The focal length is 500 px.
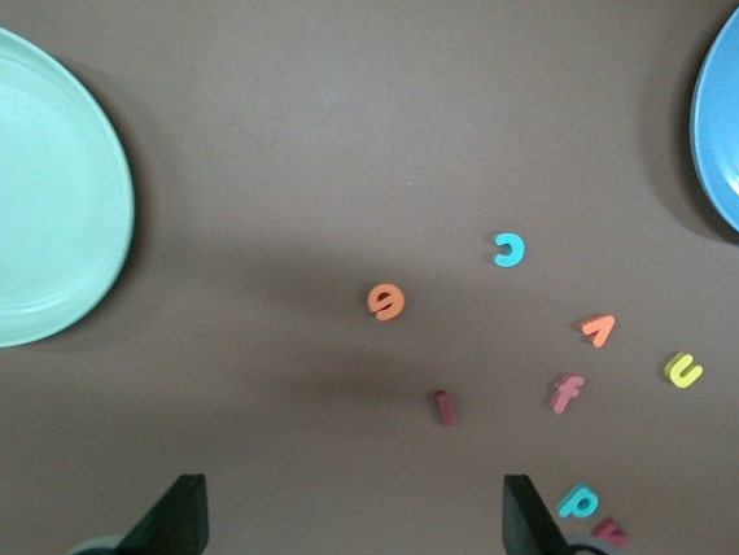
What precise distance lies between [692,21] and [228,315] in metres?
0.384

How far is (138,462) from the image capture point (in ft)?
1.227

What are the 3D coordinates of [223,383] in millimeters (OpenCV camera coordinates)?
(-106, 77, 368)

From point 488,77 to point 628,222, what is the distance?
14.9 cm

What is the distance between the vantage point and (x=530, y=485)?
0.446ft

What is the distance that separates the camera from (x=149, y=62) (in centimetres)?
32.7

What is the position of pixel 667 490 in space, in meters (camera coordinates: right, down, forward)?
(0.254, 0.182, 0.411)

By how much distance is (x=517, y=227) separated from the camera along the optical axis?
0.362 m

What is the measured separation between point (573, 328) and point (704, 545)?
0.247 metres

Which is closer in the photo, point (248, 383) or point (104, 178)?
point (104, 178)

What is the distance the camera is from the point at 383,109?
1.121ft

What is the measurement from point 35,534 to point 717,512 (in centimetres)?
55.8

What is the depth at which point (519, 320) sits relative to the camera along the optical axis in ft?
1.230

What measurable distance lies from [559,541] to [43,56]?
1.149ft

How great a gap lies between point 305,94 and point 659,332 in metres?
0.320

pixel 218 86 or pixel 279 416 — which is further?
pixel 279 416

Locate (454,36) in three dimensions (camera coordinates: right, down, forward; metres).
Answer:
(0.057, -0.160, 0.336)

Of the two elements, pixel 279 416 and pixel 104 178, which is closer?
pixel 104 178

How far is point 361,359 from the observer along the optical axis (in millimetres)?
372

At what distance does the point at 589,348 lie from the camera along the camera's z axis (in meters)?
0.383

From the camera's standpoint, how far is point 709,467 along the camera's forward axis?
1.345ft
